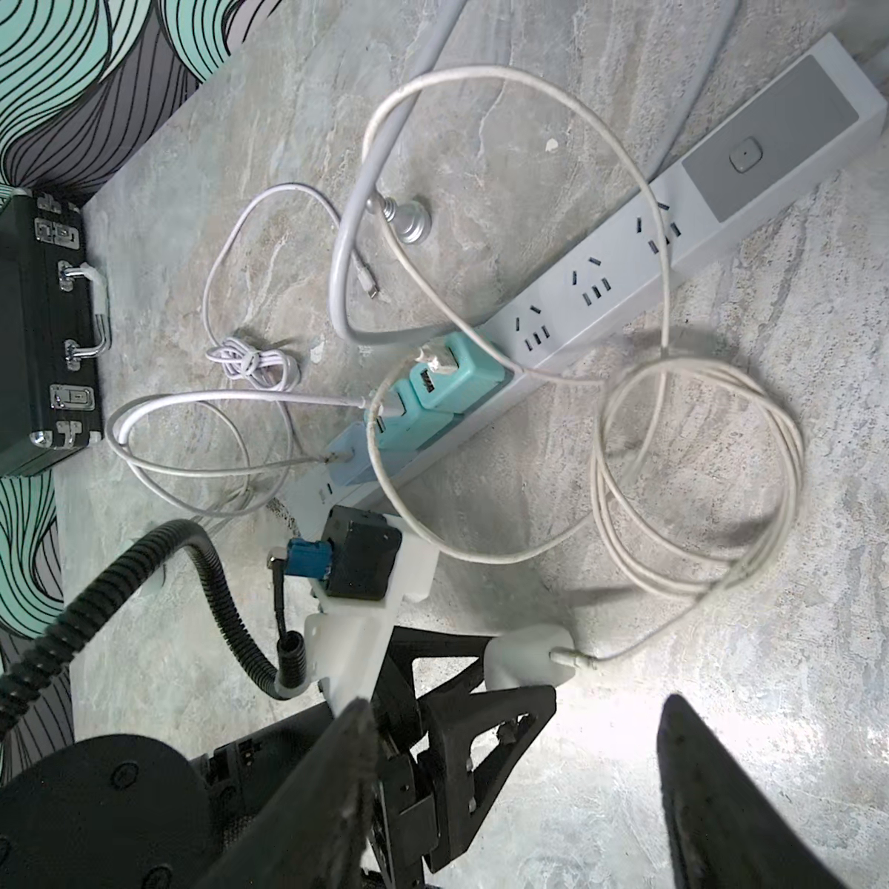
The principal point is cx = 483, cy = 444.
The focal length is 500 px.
What are the components, in meters, of the vector that starts at the fingertips and ends at the teal adapter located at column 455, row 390? Use camera axes x right, y down, z forward. -> (-0.028, -0.076, 0.184)
Please determine the vector pointing from the gripper's fingertips to the white power strip, with components in meters along the camera axes (x right, y down, z forward). -> (0.140, -0.187, 0.135)
